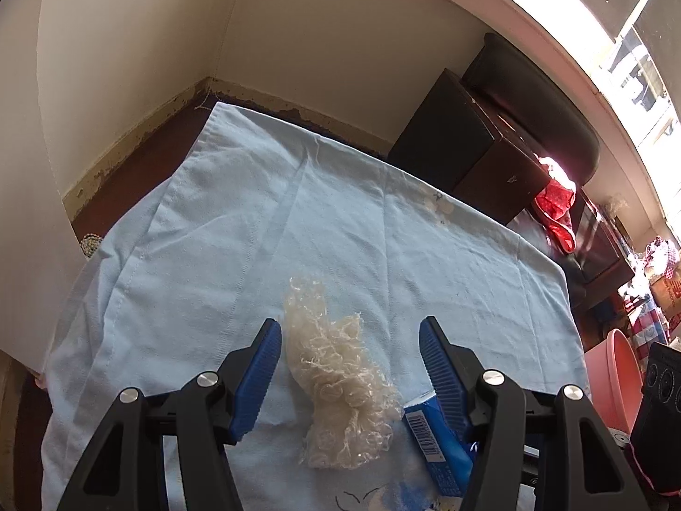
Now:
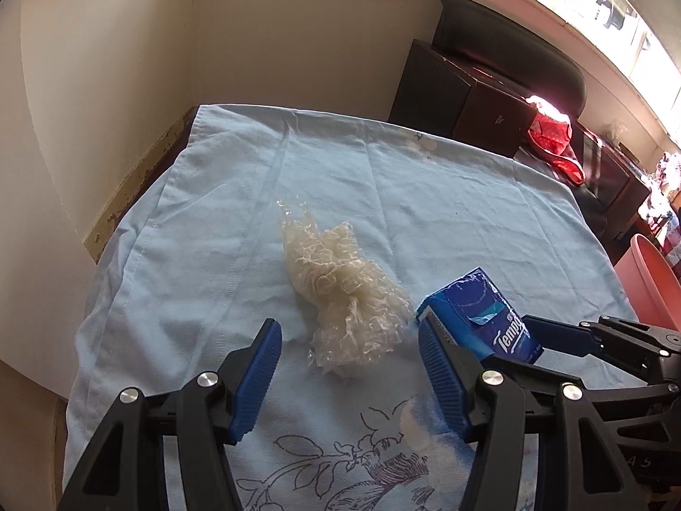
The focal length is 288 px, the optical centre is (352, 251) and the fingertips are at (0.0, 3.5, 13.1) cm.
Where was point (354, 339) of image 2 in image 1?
[349, 450]
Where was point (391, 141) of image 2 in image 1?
[409, 195]
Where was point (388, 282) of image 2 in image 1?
[388, 392]
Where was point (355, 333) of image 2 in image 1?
[351, 445]
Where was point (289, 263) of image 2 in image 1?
[289, 347]
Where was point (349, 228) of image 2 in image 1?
[360, 323]
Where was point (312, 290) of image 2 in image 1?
[313, 390]
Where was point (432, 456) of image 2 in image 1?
out of view
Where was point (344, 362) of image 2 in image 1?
[334, 464]
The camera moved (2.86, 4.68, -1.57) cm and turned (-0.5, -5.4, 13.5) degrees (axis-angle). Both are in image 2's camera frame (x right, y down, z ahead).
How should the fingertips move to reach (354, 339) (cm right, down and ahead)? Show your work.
In image 1: (349, 450)
Lens distortion: too large to triangulate
Estimated depth ≈ 12.5 cm
Right of the camera = (x - centre x) × depth / focal length = (354 - 352) × 12.5 / 288 = 0.1 cm
Down from the camera = (y - centre y) × depth / focal length = (339 - 251) × 12.5 / 288 = 3.8 cm
Offset = (right, down, depth) - fingertips = (0.1, 3.8, 12.5) - (0.0, 3.5, 13.1) = (0.1, 0.3, -0.6) cm
Is that point where the fingertips would close? yes
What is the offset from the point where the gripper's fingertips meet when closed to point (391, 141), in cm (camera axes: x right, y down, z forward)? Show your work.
In image 1: (409, 195)
Lens distortion: too large to triangulate
Estimated depth ≈ 30.3 cm
Right of the camera ≈ 4.3 cm
Down from the camera ≈ -12.3 cm
Offset = (right, down, depth) - fingertips = (4.3, -12.3, 30.3) - (0.0, 3.5, 13.1) = (4.3, -15.8, 17.2) cm
Is that point where the fingertips would close? no
